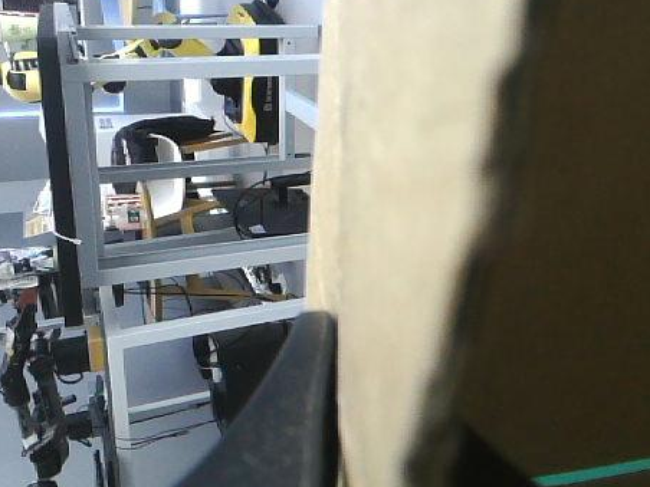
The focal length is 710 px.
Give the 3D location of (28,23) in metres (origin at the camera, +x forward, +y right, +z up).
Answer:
(2.488, -1.049, 0.780)

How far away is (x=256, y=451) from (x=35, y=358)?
2283 millimetres

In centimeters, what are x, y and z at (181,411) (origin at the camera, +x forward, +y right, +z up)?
(311.5, -60.4, -70.6)

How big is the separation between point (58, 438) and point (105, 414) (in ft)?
0.73

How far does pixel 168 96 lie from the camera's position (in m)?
5.45

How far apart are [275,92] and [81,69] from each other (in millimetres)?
1790

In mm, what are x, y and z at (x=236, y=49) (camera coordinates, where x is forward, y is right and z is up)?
(3605, -457, 1003)

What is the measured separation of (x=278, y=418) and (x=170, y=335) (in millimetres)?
2161

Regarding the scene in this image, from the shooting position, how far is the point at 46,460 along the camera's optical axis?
2165mm

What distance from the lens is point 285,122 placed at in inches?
132.89

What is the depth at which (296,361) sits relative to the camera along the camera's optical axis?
99 mm

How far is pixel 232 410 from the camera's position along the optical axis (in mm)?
2523

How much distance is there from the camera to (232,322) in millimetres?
2246

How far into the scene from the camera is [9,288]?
1985 millimetres

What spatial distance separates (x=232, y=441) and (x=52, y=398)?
2304 millimetres

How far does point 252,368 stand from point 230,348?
10.5 cm

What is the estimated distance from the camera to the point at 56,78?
5.929 feet

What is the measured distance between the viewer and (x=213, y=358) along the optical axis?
2.55 metres
